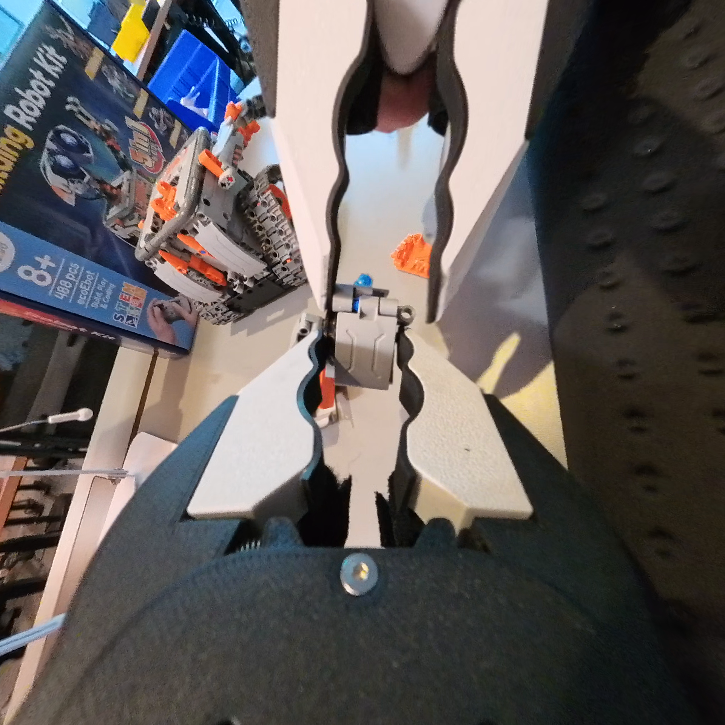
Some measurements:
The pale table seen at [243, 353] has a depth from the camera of 33.0 centimetres.
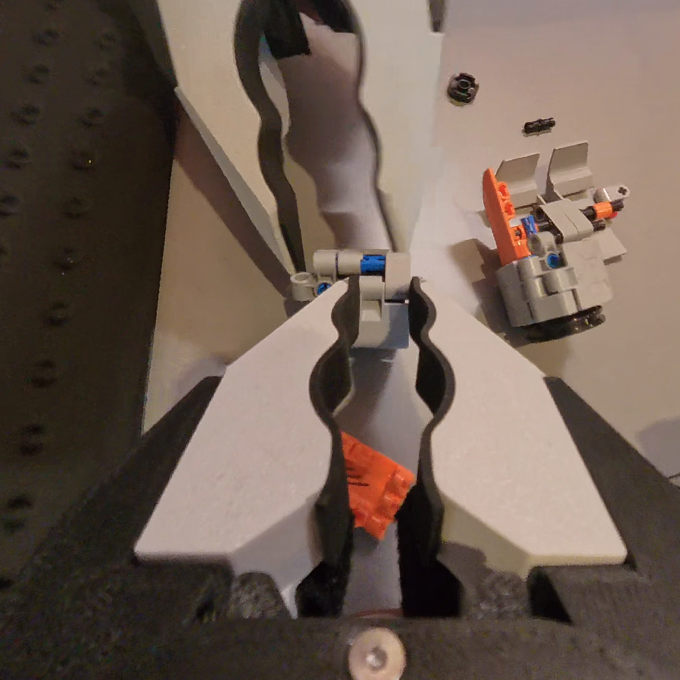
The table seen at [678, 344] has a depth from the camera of 20.1 centimetres.
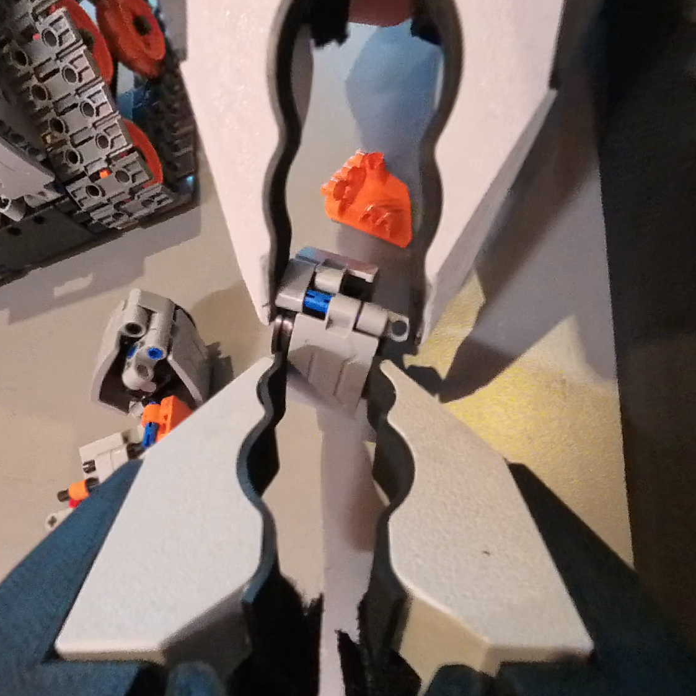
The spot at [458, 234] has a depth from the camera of 12.4 centimetres.
